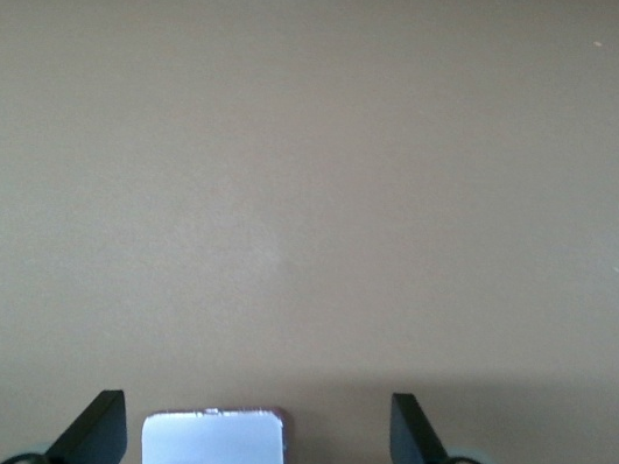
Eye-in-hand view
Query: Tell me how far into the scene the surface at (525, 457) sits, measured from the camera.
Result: 23.4 centimeters.
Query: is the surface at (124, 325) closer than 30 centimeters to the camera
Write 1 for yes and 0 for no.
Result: 1
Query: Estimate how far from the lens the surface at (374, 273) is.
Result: 25.4 centimeters.
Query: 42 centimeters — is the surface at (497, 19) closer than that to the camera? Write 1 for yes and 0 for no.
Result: 1
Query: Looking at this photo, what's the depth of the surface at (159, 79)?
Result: 28.0 centimeters.
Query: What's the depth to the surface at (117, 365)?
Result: 24.8 centimeters.
